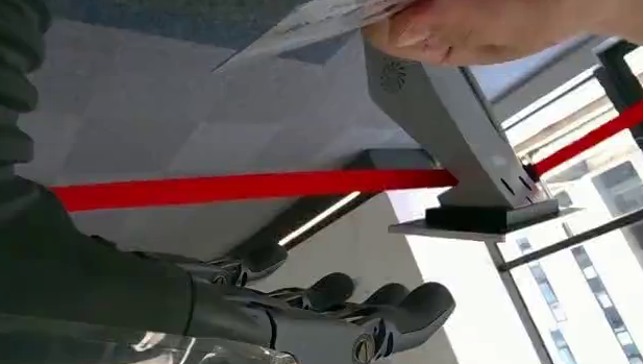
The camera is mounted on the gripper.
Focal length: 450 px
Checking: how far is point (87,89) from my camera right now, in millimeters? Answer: 1676 mm
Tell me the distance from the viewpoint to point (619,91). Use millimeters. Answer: 2929 mm
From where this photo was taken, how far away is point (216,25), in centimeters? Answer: 159.9 cm
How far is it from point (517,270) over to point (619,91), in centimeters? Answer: 154.2 cm
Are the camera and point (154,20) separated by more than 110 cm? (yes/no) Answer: yes
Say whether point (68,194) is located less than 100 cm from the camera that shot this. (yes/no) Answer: yes
